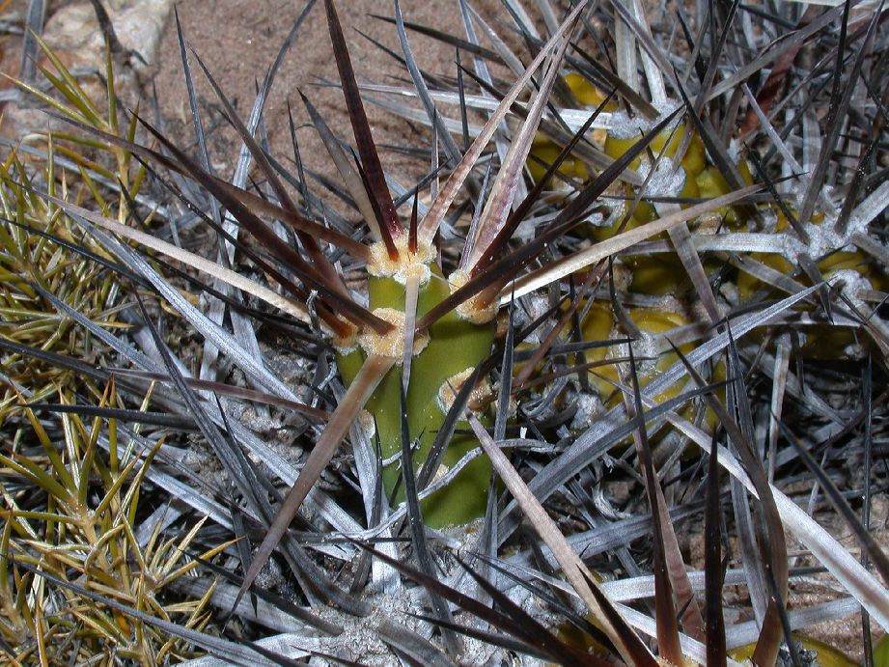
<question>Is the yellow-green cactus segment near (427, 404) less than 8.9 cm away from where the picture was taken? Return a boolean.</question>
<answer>False</answer>
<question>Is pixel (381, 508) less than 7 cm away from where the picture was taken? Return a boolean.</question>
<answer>False</answer>
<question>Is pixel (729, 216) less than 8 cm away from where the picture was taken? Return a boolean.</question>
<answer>False</answer>
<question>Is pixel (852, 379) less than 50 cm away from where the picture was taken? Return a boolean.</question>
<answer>True</answer>
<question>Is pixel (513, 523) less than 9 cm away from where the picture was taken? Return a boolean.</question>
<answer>False</answer>
